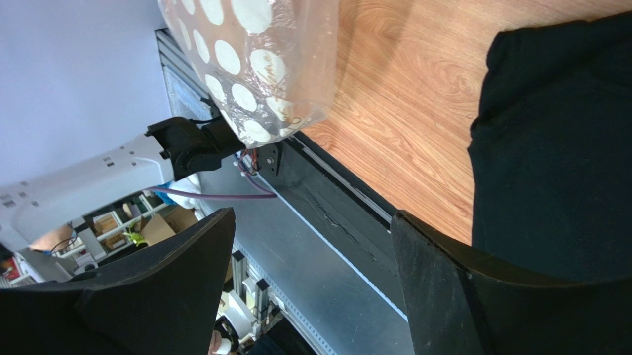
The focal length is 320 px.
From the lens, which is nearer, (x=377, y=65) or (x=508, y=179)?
(x=508, y=179)

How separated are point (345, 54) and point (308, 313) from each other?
0.608 m

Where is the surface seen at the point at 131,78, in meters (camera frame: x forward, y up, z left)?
(0.687, 0.214, 0.392)

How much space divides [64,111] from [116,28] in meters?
0.197

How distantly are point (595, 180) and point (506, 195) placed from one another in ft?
0.189

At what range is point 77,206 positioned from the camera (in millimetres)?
386

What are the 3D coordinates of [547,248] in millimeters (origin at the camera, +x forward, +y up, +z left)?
(251, -58, -188)

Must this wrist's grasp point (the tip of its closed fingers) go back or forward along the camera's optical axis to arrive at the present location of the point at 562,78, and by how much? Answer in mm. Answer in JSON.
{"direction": "forward", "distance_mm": 36}

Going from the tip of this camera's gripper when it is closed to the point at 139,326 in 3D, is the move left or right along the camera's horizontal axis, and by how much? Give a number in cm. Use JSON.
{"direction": "left", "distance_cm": 3.8}

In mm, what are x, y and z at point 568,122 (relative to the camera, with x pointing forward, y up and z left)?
(200, 35, -163)

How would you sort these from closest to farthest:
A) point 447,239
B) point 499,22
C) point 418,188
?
1. point 447,239
2. point 499,22
3. point 418,188

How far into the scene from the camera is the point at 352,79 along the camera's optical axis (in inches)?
13.26

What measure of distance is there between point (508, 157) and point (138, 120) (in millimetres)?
776

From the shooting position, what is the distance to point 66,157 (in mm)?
687

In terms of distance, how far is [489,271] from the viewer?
0.074 m

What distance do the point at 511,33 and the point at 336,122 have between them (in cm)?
20.6

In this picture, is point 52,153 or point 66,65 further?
point 52,153

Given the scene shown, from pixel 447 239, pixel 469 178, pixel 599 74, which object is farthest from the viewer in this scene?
pixel 469 178

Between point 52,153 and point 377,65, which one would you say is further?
point 52,153

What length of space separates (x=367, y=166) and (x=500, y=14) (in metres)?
0.203

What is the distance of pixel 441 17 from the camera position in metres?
0.244

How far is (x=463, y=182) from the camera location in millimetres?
296

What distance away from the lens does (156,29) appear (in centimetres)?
65.7

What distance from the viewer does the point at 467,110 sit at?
262mm

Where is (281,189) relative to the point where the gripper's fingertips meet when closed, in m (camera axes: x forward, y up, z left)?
(0.405, -0.005, 0.052)

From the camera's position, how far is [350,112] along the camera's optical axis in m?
0.361

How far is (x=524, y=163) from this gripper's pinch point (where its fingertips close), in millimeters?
178
